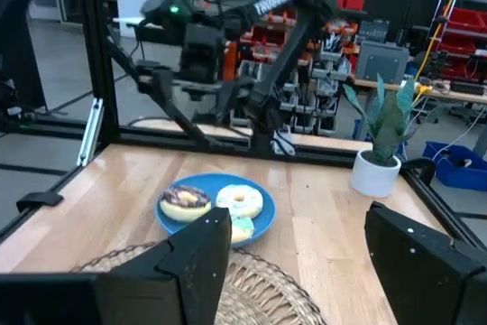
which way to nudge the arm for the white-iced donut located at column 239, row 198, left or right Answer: left
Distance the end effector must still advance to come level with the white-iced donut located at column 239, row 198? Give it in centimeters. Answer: 35.1
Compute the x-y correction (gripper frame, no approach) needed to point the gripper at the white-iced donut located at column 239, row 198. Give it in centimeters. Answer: 6.4 to the left; 17.4 down
